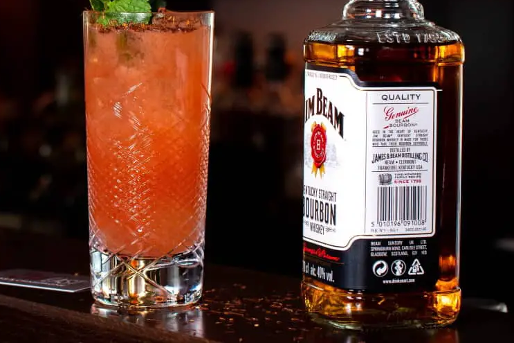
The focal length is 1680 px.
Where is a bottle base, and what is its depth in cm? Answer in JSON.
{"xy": [380, 308], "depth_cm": 99.6}
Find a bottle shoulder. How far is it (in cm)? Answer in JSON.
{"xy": [383, 32], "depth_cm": 99.6}
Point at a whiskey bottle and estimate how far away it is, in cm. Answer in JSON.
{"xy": [381, 129], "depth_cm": 97.8}
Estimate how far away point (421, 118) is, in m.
0.99
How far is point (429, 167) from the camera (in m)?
0.99
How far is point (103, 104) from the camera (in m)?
1.05
